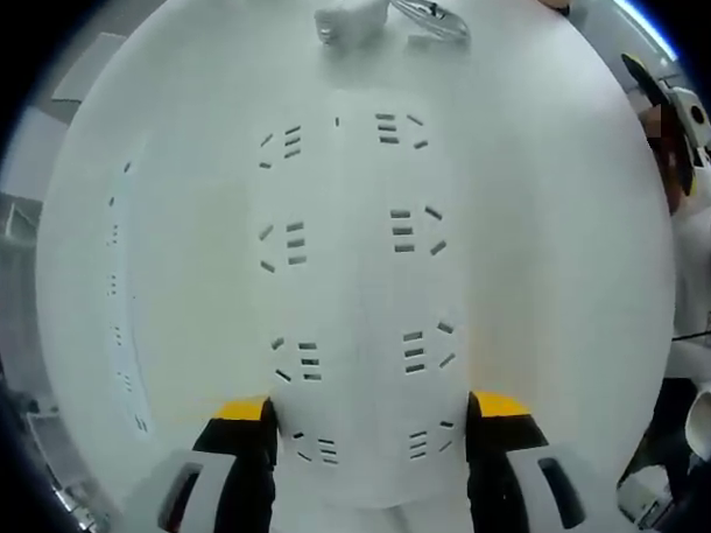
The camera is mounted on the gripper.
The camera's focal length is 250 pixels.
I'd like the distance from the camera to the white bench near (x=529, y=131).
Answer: Roughly 124 mm.
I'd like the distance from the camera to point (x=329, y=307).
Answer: Roughly 91 mm.
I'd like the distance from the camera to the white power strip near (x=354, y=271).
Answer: Roughly 91 mm.
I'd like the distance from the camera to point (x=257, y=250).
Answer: Roughly 99 mm.
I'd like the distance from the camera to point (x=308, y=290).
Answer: Roughly 93 mm.
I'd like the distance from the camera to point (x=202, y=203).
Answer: Roughly 119 mm.
